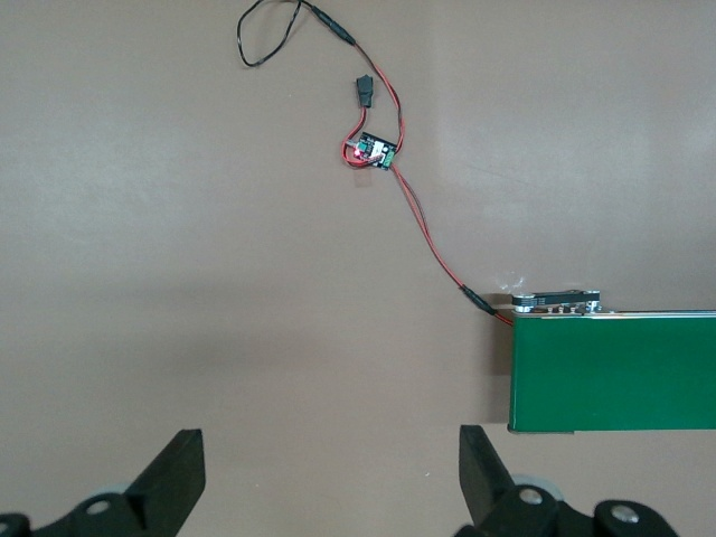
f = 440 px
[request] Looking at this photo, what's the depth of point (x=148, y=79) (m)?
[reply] Somewhere near 0.563 metres.
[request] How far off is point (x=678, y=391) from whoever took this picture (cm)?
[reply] Maybe 54.1 centimetres.
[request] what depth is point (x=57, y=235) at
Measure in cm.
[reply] Somewhere near 58.8 centimetres.
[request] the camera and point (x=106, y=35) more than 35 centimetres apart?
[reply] Yep
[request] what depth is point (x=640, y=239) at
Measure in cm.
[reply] It's about 58.9 centimetres away.
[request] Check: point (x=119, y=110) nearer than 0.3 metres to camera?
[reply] Nope
